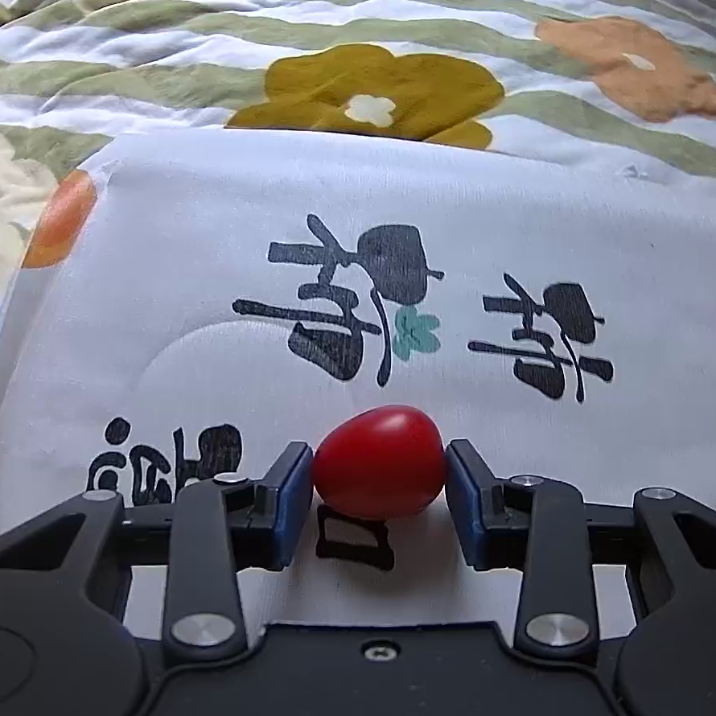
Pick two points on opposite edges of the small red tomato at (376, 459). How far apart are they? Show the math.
Real size ≈ 2.8 cm
Edge pixels: (367, 411), (388, 518)
Size in the image = sqrt((388 - 367)^2 + (518 - 411)^2) = 109 px
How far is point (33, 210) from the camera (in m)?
0.461
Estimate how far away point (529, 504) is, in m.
0.103
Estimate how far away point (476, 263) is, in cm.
22.1
